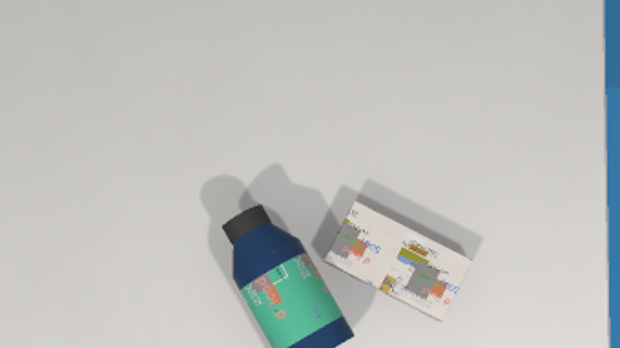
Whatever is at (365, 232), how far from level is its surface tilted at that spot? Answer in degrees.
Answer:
0
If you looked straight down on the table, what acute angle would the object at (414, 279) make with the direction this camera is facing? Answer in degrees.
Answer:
58
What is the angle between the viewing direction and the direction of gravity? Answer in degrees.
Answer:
9
